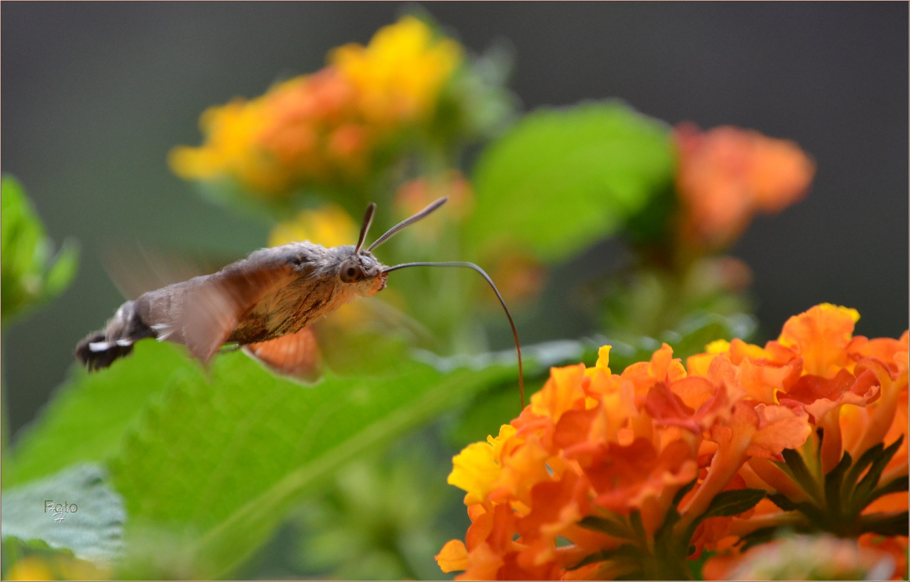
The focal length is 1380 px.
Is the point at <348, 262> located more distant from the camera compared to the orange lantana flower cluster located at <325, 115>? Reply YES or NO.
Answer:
NO.
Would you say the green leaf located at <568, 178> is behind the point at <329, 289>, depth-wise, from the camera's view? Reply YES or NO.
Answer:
YES.
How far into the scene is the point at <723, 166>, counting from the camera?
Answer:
About 18.7cm.
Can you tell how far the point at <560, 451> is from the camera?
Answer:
About 10.4cm.
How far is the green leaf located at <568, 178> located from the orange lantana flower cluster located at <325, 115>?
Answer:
About 3.8cm.
